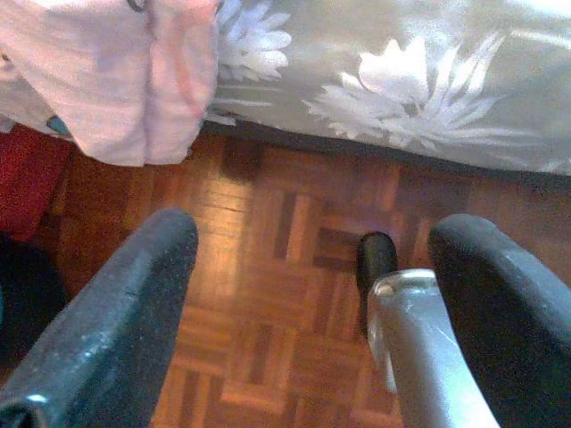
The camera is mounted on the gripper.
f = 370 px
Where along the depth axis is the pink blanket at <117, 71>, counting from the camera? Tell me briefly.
Approximately 9.7 in.
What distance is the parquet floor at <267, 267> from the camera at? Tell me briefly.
Approximately 26.4 in.
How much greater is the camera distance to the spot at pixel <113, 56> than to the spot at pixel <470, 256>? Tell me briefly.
6.0 in farther.
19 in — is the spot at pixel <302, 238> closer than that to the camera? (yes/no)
no
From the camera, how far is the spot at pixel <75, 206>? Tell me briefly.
Around 27.0 in.
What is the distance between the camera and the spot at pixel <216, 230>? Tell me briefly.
That's 26.5 in.
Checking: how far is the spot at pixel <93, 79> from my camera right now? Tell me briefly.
About 9.8 in.
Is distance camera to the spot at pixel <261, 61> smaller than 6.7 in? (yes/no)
no
